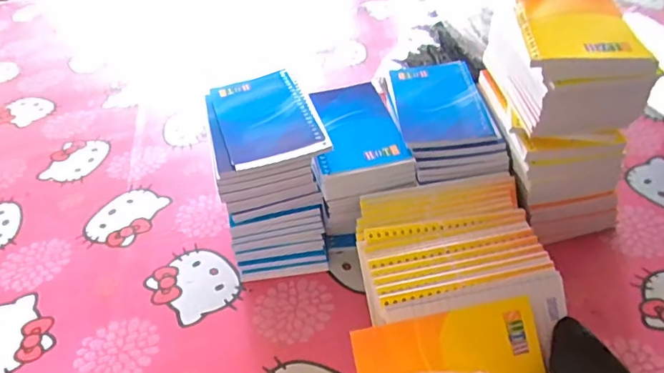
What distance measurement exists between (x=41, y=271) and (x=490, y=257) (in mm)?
413

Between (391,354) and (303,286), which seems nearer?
(391,354)

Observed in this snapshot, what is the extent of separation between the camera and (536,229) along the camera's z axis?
0.44 metres

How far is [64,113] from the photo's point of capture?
2.289 ft

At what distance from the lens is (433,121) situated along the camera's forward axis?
47.2 centimetres

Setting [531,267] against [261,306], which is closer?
[531,267]

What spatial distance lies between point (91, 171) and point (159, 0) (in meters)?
0.56

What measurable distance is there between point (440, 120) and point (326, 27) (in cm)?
43.9

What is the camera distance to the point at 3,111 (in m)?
0.71

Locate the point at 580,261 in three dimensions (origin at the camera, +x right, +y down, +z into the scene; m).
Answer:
(0.215, 0.065, 0.434)

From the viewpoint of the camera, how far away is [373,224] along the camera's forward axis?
0.40m

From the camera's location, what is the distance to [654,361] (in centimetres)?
36.7

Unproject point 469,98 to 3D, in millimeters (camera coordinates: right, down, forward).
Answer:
(130, -83, 472)

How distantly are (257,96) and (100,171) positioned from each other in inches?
9.52

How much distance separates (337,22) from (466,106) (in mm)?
449

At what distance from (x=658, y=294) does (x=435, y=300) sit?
20.1 cm

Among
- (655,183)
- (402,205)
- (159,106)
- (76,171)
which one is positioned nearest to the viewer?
(402,205)

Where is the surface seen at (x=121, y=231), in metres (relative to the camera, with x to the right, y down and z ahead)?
(-0.215, 0.046, 0.513)

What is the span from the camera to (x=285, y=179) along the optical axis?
431 millimetres

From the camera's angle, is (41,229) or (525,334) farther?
(41,229)

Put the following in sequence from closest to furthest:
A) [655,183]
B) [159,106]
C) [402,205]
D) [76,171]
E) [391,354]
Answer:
1. [391,354]
2. [402,205]
3. [655,183]
4. [76,171]
5. [159,106]

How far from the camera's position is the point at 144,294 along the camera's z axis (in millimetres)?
452

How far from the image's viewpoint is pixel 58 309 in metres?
0.45
